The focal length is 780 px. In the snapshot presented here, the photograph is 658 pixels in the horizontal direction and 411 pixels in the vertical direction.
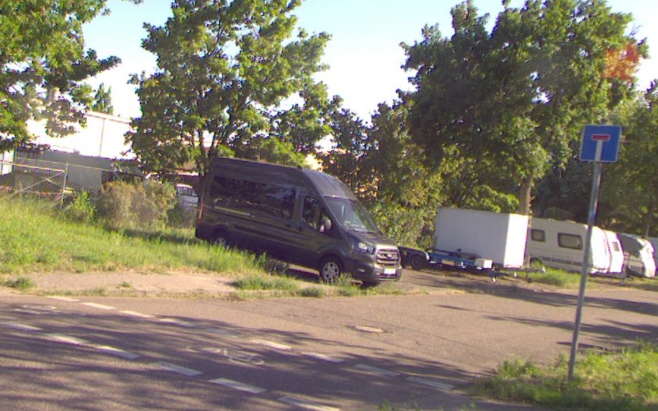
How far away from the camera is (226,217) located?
21.1 metres

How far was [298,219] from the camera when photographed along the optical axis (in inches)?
772

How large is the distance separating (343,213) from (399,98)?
2378 cm

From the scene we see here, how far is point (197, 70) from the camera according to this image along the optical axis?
26.7m

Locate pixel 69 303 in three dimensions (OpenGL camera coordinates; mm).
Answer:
(-3695, -1350, -10756)

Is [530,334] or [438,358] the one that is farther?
[530,334]

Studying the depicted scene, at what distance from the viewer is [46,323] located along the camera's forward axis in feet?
28.5

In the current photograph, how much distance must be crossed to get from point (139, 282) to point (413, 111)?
23.9 metres

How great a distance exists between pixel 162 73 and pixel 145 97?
170 inches

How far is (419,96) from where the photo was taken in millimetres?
35996

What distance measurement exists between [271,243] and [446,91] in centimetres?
1650

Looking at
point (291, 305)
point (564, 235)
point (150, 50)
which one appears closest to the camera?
point (291, 305)

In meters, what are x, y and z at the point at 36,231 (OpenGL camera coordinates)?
(-6.28, -0.53, -16.15)

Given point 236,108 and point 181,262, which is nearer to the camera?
point 181,262

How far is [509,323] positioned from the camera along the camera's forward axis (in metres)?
16.2

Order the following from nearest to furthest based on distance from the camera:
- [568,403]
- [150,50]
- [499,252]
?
[568,403], [150,50], [499,252]

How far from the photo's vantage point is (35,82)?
25259 millimetres

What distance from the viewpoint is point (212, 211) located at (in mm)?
21378

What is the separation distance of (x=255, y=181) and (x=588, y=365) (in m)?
11.1

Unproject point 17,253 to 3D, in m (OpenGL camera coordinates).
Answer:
(-5.66, -0.83, -13.60)

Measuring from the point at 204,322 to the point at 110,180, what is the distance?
46.3ft

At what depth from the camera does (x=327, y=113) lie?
28964 mm

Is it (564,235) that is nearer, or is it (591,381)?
(591,381)
